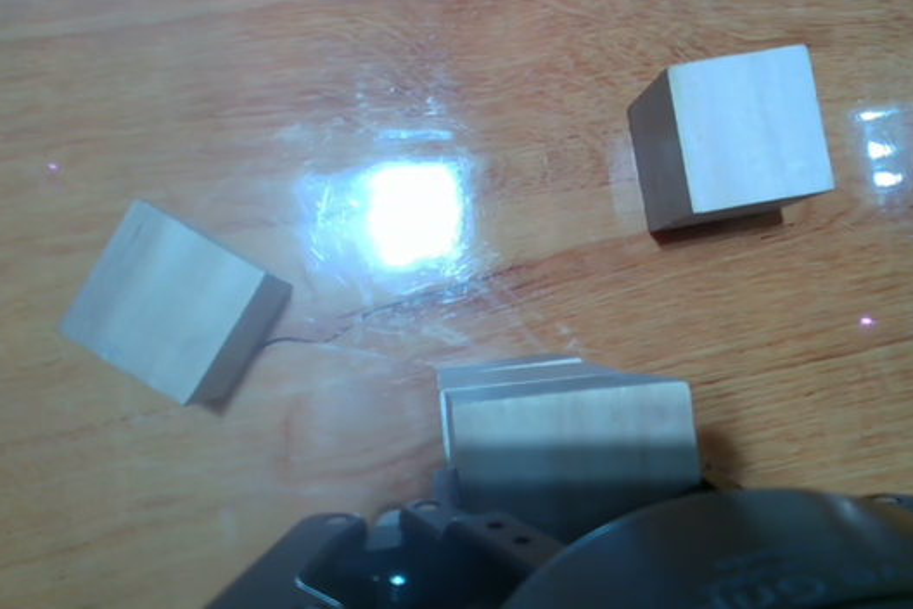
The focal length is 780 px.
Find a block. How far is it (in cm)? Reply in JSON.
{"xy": [730, 147], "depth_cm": 31.3}
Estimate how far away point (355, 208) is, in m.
0.367
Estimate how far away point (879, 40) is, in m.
0.377
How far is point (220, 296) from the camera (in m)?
0.305
